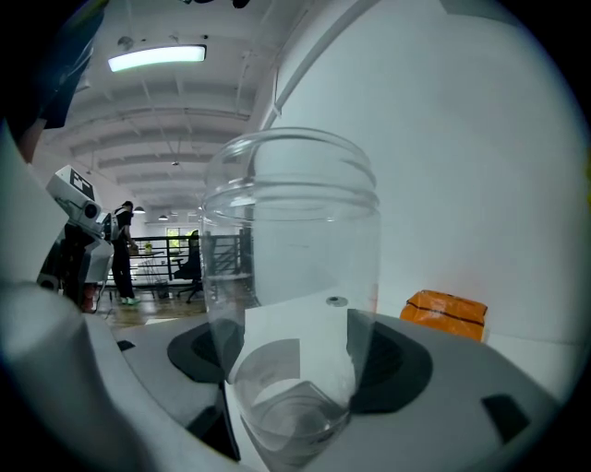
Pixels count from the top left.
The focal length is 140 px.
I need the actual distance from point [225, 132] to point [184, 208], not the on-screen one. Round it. roughly 331 cm
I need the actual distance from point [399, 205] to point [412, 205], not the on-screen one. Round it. roughly 3 cm
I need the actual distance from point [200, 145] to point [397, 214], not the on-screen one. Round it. roughly 438 cm
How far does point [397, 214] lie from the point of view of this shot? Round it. Roughly 31 cm.
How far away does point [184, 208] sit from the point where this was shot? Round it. It's about 428 cm away.
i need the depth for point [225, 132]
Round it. Around 259 cm.
